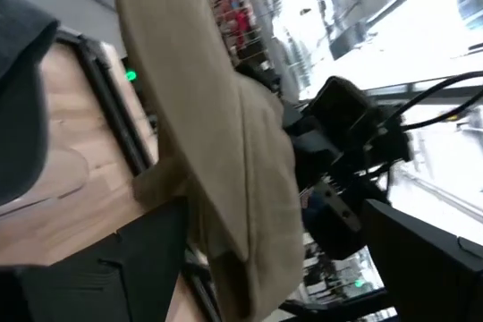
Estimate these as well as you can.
> how far to strafe and how far to raise or lower to aim at the tan hat
Answer in inches. Return JSON. Count right and up as positive.
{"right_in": -1.0, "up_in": 0.5}
> Please estimate how far the tan hat lies ahead of the gripper tips along its pointing axis. Answer in inches. Return JSON.
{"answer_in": 0.8}
